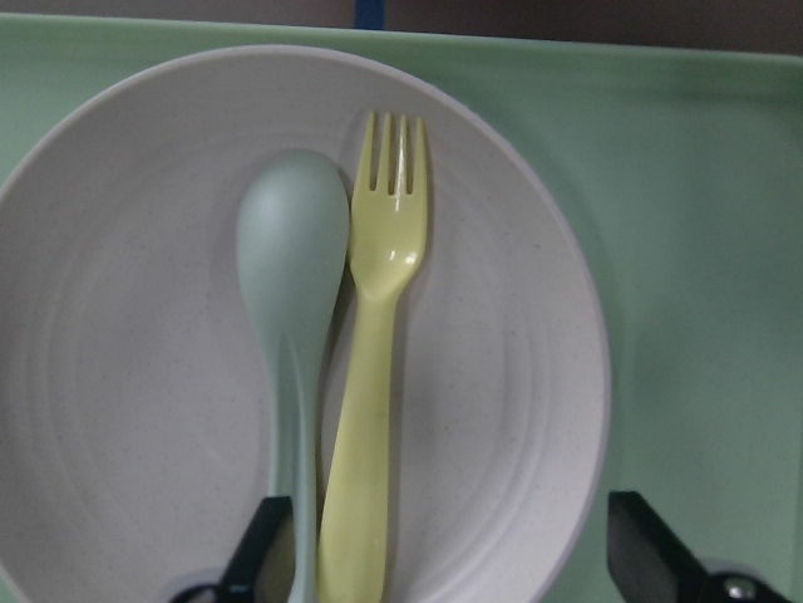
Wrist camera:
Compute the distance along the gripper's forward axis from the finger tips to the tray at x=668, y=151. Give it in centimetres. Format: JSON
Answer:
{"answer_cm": 5.2}
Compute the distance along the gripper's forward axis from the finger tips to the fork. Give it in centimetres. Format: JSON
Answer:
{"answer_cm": 4.2}
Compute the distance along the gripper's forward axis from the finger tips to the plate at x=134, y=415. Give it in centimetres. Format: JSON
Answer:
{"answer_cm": 4.2}
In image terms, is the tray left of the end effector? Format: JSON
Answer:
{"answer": false}
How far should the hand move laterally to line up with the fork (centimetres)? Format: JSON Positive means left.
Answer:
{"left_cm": 1.7}
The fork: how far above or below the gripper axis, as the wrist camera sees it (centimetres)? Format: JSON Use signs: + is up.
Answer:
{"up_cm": 8.5}
